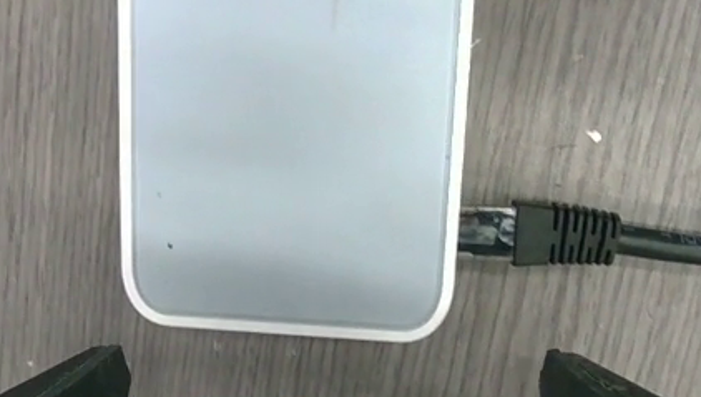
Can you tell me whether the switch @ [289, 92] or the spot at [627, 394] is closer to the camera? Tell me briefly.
Looks like the spot at [627, 394].
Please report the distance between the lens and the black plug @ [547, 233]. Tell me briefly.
14.8 centimeters.
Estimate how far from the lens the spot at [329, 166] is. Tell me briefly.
14.3 centimeters from the camera.
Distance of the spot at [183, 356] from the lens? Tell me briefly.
17.3 centimeters.
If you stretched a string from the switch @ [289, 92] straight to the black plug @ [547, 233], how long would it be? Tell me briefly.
It's about 6.0 centimeters.
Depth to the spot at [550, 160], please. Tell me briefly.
The camera is 16.2 centimeters from the spot at [550, 160].
